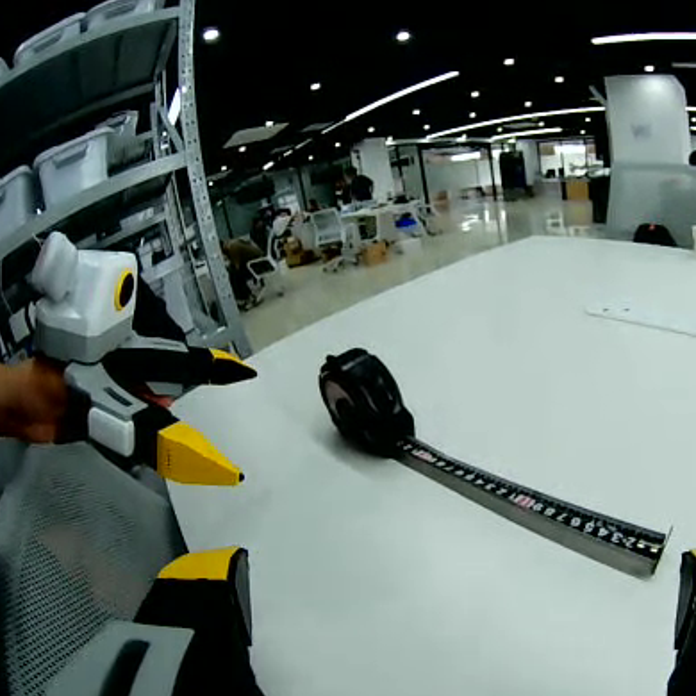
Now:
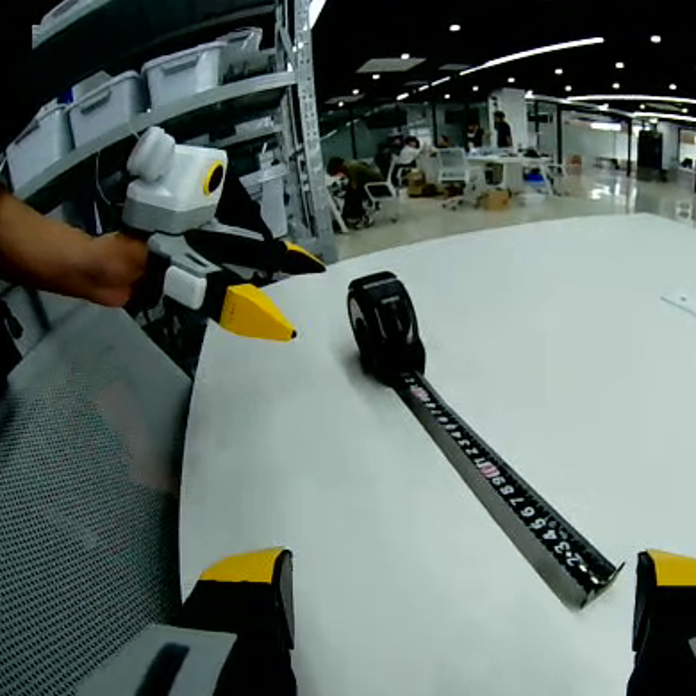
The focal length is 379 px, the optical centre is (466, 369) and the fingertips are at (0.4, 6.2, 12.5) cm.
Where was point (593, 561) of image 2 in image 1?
[646, 537]
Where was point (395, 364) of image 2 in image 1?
[389, 436]
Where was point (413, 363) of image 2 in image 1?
[404, 430]
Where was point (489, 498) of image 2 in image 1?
[537, 524]
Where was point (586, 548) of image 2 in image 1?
[635, 530]
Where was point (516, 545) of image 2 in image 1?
[574, 549]
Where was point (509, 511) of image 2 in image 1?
[560, 527]
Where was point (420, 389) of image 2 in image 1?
[422, 452]
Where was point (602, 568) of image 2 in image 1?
[655, 539]
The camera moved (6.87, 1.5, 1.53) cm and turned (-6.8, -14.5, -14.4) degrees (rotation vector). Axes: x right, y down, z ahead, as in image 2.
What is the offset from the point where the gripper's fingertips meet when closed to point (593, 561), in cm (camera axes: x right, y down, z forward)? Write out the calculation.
Match in image 1: (646, 537)
Lens distortion: too large to triangulate
Estimated depth ~ 16.6 cm
Right of the camera ~ 6.4 cm
Down from the camera ~ 9.7 cm
From the fingertips = (right, down, depth) - fingertips = (6.4, 9.7, 16.6) - (0.4, 6.2, 12.5) = (6.0, 3.5, 4.1) cm
Between the fingers? no
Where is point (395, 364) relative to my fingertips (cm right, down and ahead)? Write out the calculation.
Match in image 1: (389, 436)
Lens distortion: small
With the camera's turn undone = (389, 436) rotated by (6.8, 14.5, 14.4) degrees = (477, 381)
Shift in x = 477 - 395 = 82 px
Pixels from centre = 477 - 466 = 11 px
Depth = (focal length * move right - pixels from centre * move ahead) / shift = (379 * 6.87 - 11 * 1.53) / 82 = (2603.73 - 16.83) / 82 = 2586.9 / 82 = 31.5 cm
Right of the camera = (x - centre x) * depth / focal length = (395 - 466) * 31.5 / 379 = -5.9 cm
Down from the camera = (y - centre y) * depth / focal length = (364 - 369) * 31.5 / 379 = -0.4 cm
From the fingertips = (right, down, depth) - fingertips = (-5.9, -0.4, 31.5) - (0.4, 6.2, 12.5) = (-6.3, -6.6, 19.0) cm
Between the fingers? no
